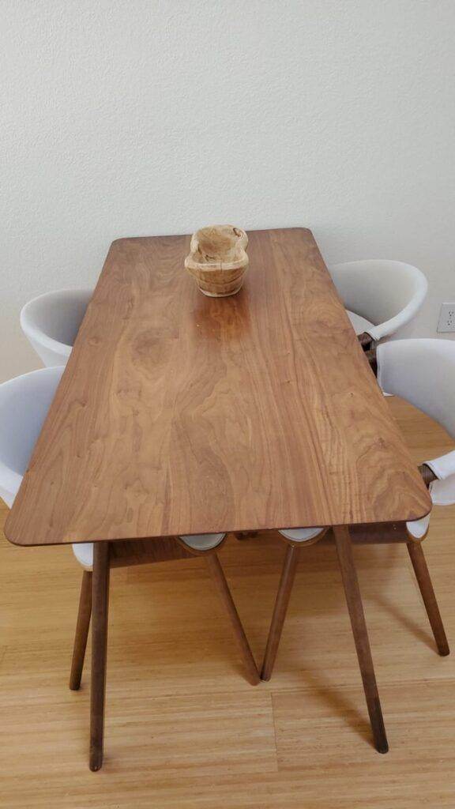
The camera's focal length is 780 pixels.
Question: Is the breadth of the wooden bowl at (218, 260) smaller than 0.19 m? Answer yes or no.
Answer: no

